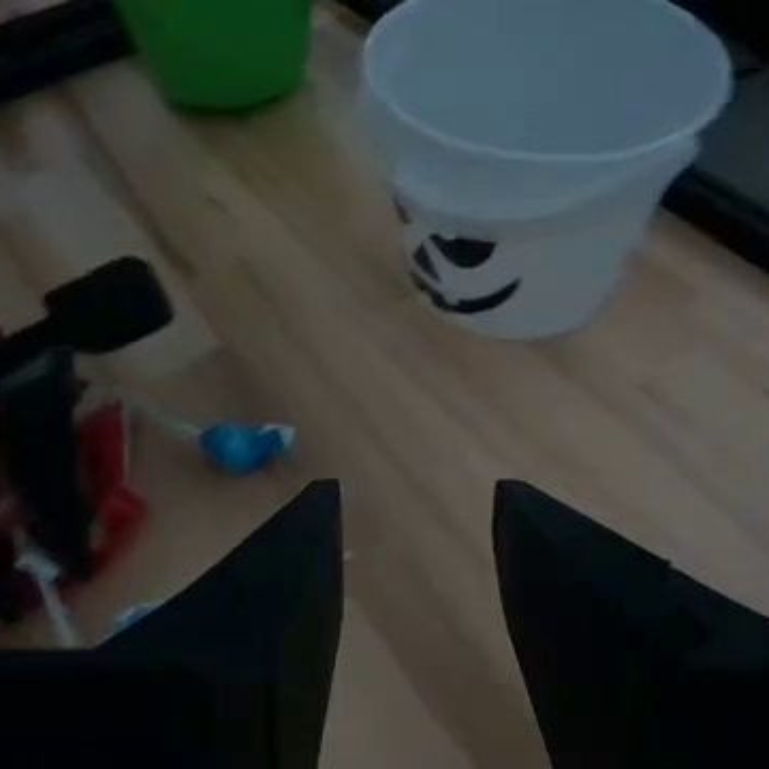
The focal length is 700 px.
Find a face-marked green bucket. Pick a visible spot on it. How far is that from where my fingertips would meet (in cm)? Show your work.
Where the fingertips would meet: at (425, 508), depth ~ 10.9 cm
Face-marked green bucket: at (221, 45), depth ~ 42.3 cm
Forward = object depth - fingertip depth = 42.3 - 10.9 = 31.4 cm
Right of the fingertips ~ -9.5 cm
Down from the fingertips ~ -22.9 cm
Total distance = sqrt(forward**2 + right**2 + down**2) = sqrt(31.4**2 + (-9.5)**2 + (-22.9)**2) = 40.0 cm
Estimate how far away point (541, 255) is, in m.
0.288
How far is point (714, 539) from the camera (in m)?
0.277
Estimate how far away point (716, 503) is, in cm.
28.6
